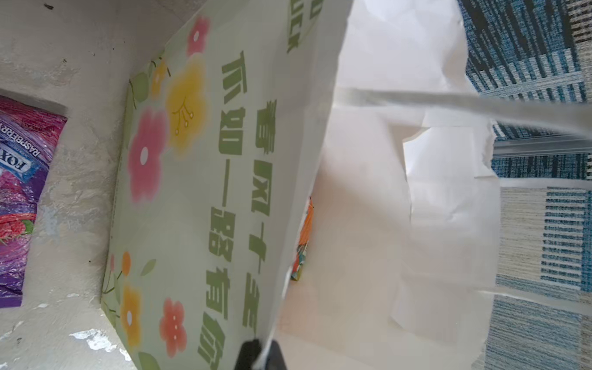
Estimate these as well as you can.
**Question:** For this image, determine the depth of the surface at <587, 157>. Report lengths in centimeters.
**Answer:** 73.6cm

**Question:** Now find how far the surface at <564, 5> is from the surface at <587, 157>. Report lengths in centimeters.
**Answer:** 43.2cm

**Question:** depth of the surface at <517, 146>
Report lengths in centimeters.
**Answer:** 81.6cm

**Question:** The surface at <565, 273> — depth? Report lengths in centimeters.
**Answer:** 70.4cm

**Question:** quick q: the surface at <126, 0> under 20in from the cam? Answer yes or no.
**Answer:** yes

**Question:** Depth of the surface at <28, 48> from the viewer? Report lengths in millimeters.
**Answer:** 219mm

